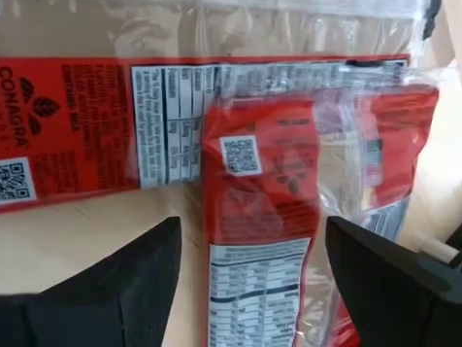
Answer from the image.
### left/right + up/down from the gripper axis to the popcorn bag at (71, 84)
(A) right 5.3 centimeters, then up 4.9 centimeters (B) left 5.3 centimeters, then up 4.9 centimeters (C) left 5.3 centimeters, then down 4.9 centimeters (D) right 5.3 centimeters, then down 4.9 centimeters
(B) left 5.3 centimeters, then up 4.9 centimeters

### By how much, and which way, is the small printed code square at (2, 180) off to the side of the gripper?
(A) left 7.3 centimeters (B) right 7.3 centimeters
(A) left 7.3 centimeters

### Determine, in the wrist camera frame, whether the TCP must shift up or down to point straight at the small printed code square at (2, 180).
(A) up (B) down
(A) up

